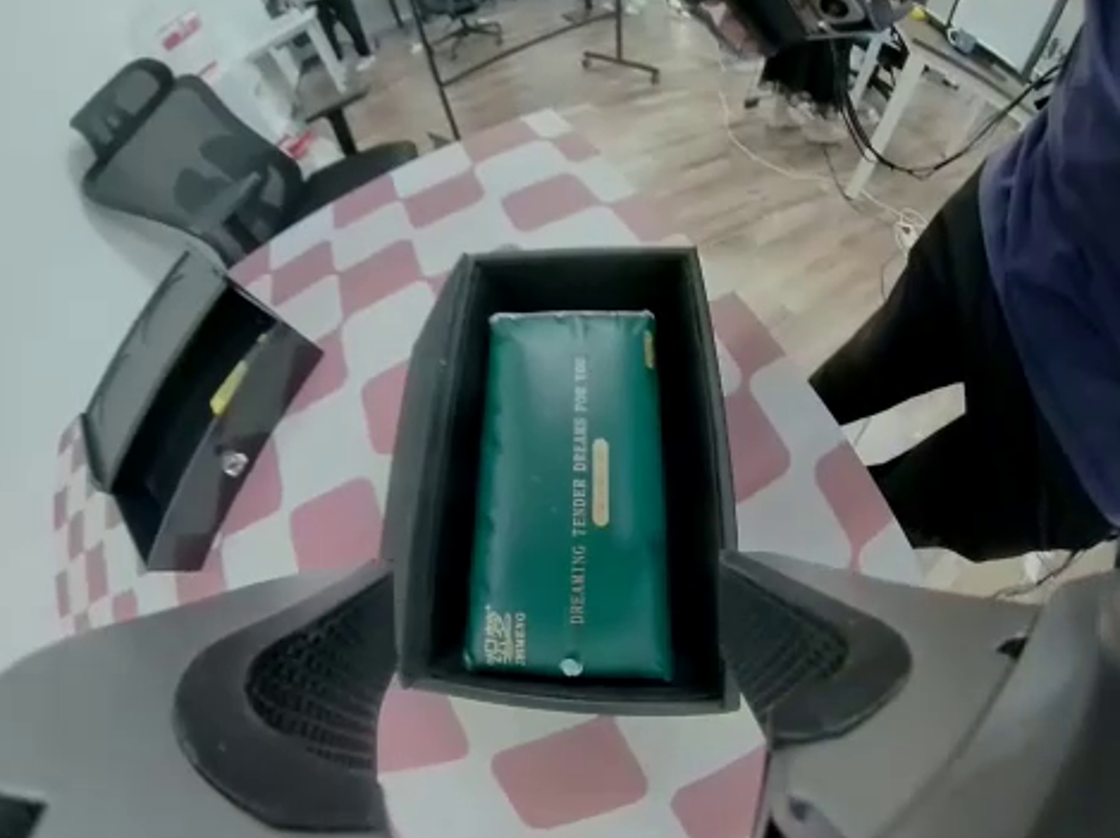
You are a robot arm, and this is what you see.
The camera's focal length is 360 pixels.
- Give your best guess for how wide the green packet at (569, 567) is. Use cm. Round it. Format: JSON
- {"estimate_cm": 7}
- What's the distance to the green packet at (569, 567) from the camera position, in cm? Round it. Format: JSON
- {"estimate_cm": 13}
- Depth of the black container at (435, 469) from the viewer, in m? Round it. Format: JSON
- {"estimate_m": 0.14}
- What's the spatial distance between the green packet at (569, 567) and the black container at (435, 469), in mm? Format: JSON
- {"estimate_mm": 65}
